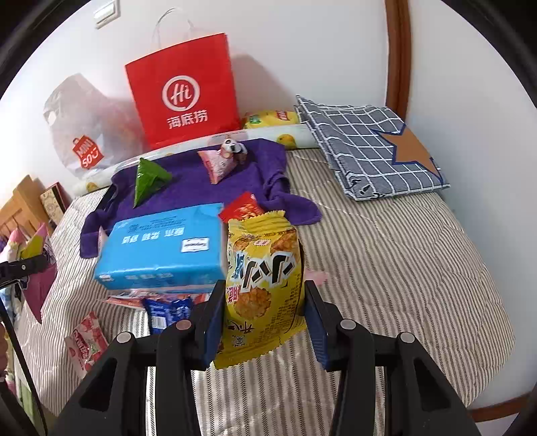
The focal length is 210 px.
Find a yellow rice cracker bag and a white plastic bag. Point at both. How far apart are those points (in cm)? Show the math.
Yellow rice cracker bag: at (263, 283), depth: about 8.7 cm
White plastic bag: at (112, 137), depth: about 34.8 cm
Difference across the image: about 43.5 cm
Depth difference = 34.8 - 8.7 = 26.1 cm
Straight-line distance = sqrt(difference across the image^2 + depth difference^2) = sqrt(43.5^2 + 26.1^2) = 50.7 cm
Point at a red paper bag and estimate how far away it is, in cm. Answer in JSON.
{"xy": [181, 85], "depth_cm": 32.0}
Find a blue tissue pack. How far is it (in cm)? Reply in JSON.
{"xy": [172, 250], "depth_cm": 17.9}
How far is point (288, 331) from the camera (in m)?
0.10
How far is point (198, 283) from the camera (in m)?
0.19
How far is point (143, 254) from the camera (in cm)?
17.8
